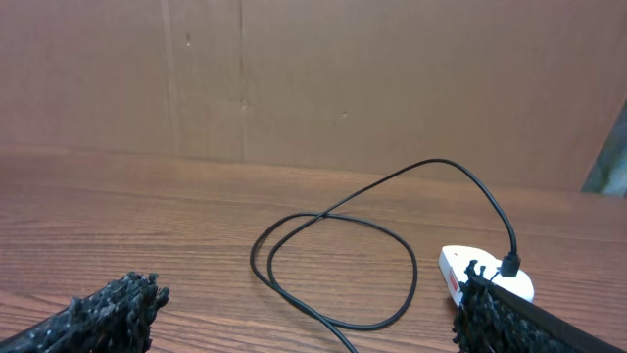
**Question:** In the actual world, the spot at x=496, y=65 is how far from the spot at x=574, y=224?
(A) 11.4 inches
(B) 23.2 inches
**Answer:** (A)

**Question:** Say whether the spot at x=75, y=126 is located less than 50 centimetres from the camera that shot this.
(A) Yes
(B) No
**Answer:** (B)

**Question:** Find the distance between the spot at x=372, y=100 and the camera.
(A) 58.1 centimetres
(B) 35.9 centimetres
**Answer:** (A)

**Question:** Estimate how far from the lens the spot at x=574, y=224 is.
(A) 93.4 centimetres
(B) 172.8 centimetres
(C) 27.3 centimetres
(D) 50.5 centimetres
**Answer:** (D)

